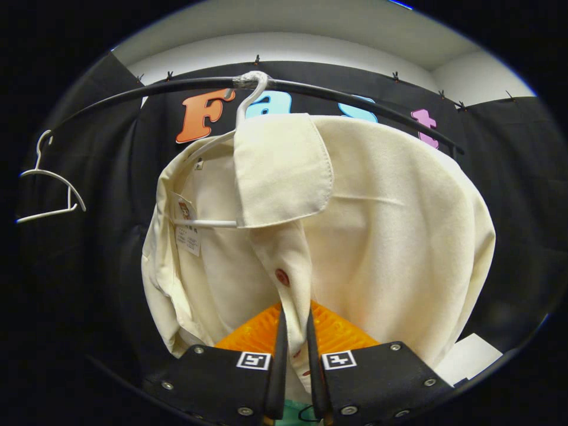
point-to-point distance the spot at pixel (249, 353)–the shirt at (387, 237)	10.8 centimetres
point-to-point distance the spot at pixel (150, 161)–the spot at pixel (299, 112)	81.8 centimetres
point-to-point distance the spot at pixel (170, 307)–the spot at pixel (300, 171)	31.1 centimetres
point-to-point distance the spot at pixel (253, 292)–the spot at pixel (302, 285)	11.4 centimetres
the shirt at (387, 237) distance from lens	10.6 centimetres
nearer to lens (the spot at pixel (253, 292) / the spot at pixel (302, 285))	The spot at pixel (302, 285)
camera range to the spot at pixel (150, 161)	79.5 centimetres
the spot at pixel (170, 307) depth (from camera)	23.2 centimetres
